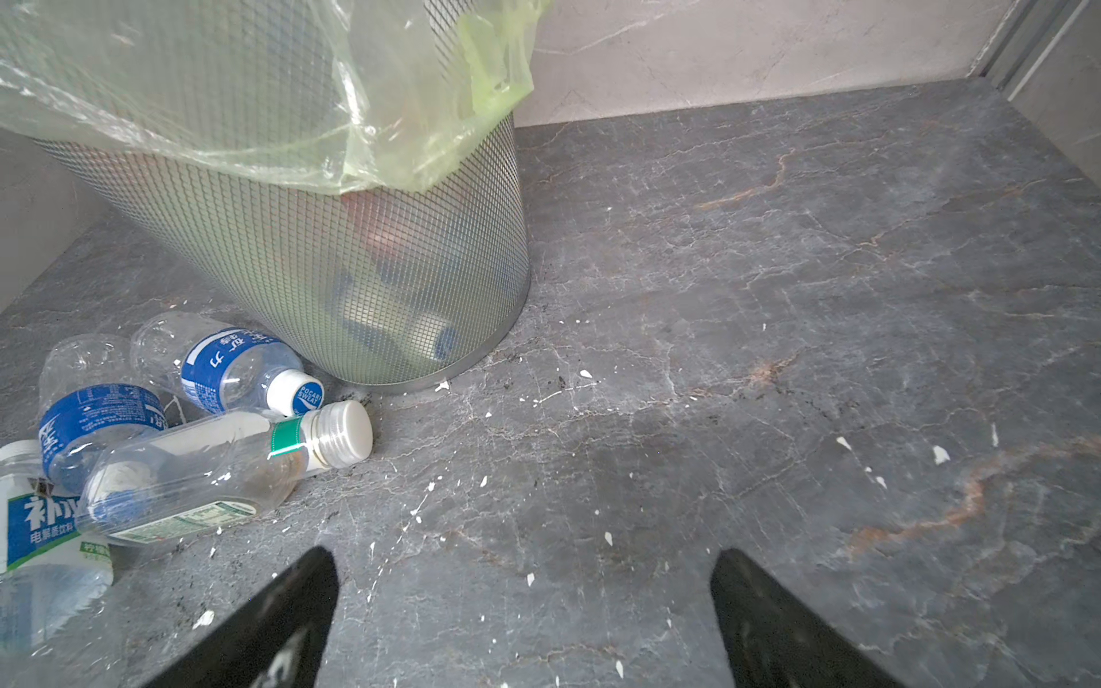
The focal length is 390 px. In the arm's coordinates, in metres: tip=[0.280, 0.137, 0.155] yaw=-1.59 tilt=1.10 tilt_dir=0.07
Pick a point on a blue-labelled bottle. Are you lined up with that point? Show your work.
Blue-labelled bottle: at (227, 366)
Going straight down, the gripper lands at: (567, 606)
Error right in the picture ≈ -0.221 m
Error up in the picture ≈ 0.133 m
Picture right, in the arm's axes = (cos(yaw), sin(yaw)) = (cos(-1.59), sin(-1.59)) = (-0.019, -1.000)
Picture up, in the arm's axes = (-sin(yaw), cos(yaw)) = (1.000, -0.019)
Move = error right · picture right + error up · picture up = -0.221 · (-0.019, -1.000) + 0.133 · (1.000, -0.019) = (0.137, 0.218) m
Target = tip + move = (0.280, 0.137) + (0.137, 0.218) = (0.417, 0.355) m
Distance to move = √(0.137² + 0.218²) = 0.257 m
Lined up (within 0.02 m)? 0.257 ≥ 0.02, so no
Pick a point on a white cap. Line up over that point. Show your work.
White cap: at (284, 399)
Going straight down, the gripper lands at: (567, 606)
Error right in the picture ≈ -0.183 m
Error up in the picture ≈ 0.115 m
Picture right, in the arm's axes = (cos(yaw), sin(yaw)) = (cos(-1.59), sin(-1.59)) = (-0.019, -1.000)
Picture up, in the arm's axes = (-sin(yaw), cos(yaw)) = (1.000, -0.019)
Move = error right · picture right + error up · picture up = -0.183 · (-0.019, -1.000) + 0.115 · (1.000, -0.019) = (0.118, 0.181) m
Target = tip + move = (0.280, 0.137) + (0.118, 0.181) = (0.398, 0.318) m
Distance to move = √(0.118² + 0.181²) = 0.216 m
Already lined up (within 0.02 m)? 0.216 ≥ 0.02, so no
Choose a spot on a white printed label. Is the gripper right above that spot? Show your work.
White printed label: at (215, 514)
Going straight down, the gripper lands at: (567, 606)
Error right in the picture ≈ -0.217 m
Error up in the picture ≈ 0.049 m
Picture right, in the arm's axes = (cos(yaw), sin(yaw)) = (cos(-1.59), sin(-1.59)) = (-0.019, -1.000)
Picture up, in the arm's axes = (-sin(yaw), cos(yaw)) = (1.000, -0.019)
Move = error right · picture right + error up · picture up = -0.217 · (-0.019, -1.000) + 0.049 · (1.000, -0.019) = (0.053, 0.216) m
Target = tip + move = (0.280, 0.137) + (0.053, 0.216) = (0.333, 0.353) m
Distance to move = √(0.053² + 0.216²) = 0.222 m
Lined up (within 0.02 m)? 0.222 ≥ 0.02, so no
